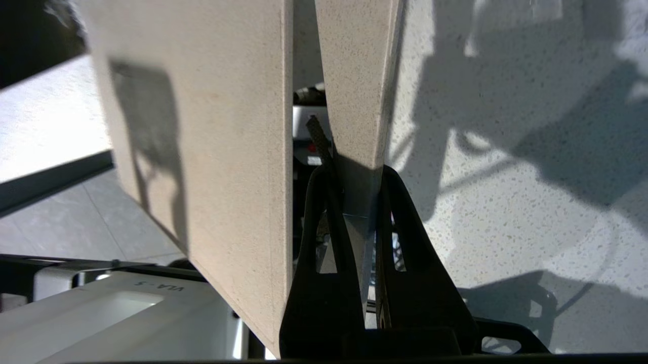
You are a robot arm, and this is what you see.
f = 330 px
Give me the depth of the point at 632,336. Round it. 12in.
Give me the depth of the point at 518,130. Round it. 10in.
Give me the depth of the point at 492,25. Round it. 10in.
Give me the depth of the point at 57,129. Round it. 15in.
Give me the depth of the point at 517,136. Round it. 11in.
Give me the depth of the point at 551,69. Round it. 10in.
